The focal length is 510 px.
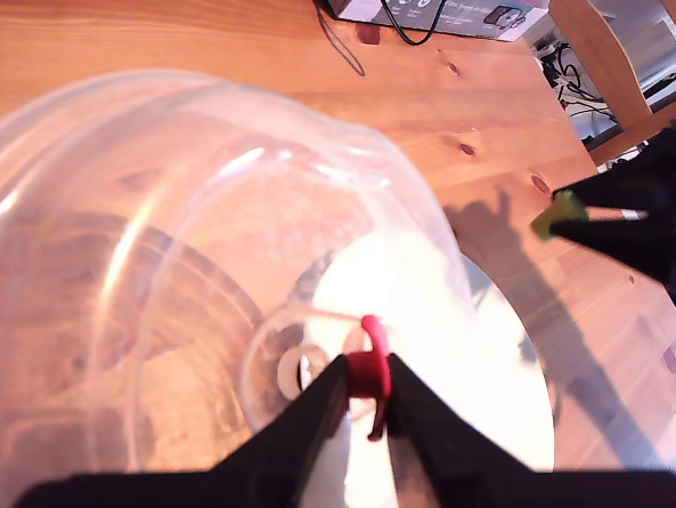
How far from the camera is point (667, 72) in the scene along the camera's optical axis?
1682mm

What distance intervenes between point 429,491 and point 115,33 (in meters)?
0.308

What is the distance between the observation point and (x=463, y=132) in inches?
18.98

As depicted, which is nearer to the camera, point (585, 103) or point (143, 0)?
point (143, 0)

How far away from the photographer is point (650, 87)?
5.688 feet

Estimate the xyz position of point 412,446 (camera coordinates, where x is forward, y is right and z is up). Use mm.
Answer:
(91, 13, -34)

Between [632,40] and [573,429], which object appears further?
[632,40]

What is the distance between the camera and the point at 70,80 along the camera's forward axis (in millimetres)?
273

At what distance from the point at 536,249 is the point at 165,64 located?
0.345m

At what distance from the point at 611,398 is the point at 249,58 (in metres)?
0.406

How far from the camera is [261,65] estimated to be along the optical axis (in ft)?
1.181

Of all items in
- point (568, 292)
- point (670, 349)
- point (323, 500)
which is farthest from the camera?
point (670, 349)

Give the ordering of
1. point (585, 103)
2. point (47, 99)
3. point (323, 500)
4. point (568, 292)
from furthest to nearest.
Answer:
point (585, 103)
point (568, 292)
point (47, 99)
point (323, 500)

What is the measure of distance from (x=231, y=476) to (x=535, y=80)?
0.671 metres

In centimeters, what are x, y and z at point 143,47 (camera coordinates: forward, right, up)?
(30.9, -11.4, 12.1)

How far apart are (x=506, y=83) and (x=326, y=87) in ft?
0.924

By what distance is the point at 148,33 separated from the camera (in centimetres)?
31.5

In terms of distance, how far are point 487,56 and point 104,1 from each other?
41.5 centimetres

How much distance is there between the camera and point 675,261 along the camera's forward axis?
32.6 cm

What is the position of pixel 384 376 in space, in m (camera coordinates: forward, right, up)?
(0.117, 0.011, -0.028)

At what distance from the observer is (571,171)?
0.588 m

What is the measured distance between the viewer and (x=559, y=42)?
1.277 meters

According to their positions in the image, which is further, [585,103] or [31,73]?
[585,103]
